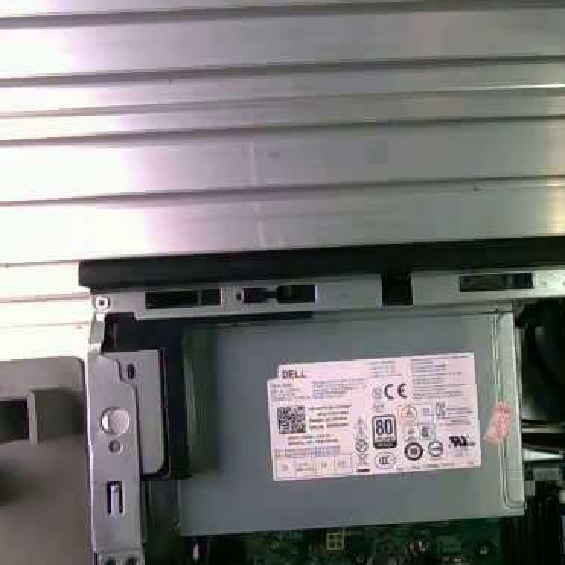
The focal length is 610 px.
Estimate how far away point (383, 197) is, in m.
0.38
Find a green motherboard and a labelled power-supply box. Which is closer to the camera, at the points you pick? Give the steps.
Green motherboard: at (335, 555), depth ≈ 36.2 cm
Labelled power-supply box: at (351, 428), depth ≈ 22.4 cm
Compare the depths: 22.4 < 36.2
Closer to the camera: labelled power-supply box
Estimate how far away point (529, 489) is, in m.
0.36
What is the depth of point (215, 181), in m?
0.38
